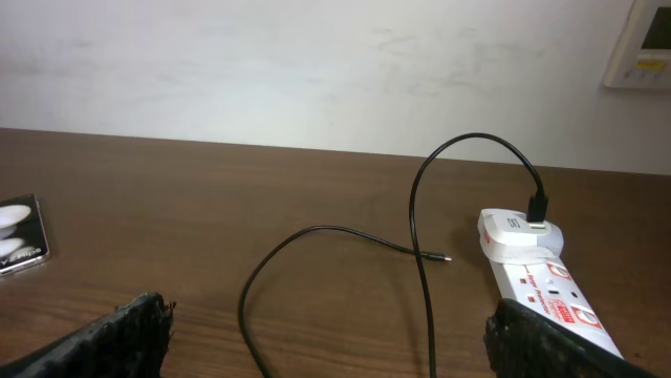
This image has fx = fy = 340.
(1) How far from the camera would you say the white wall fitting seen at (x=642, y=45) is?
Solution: Estimated at 479 millimetres.
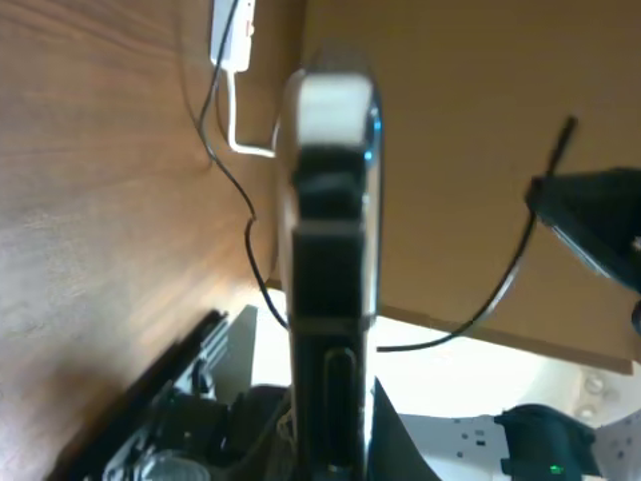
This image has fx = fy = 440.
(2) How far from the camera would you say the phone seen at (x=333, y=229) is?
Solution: Estimated at 48 millimetres.
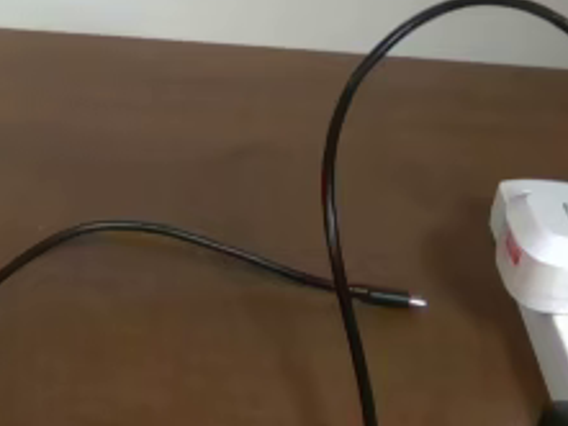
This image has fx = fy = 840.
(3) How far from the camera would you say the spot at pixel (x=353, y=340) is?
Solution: Estimated at 363 millimetres.
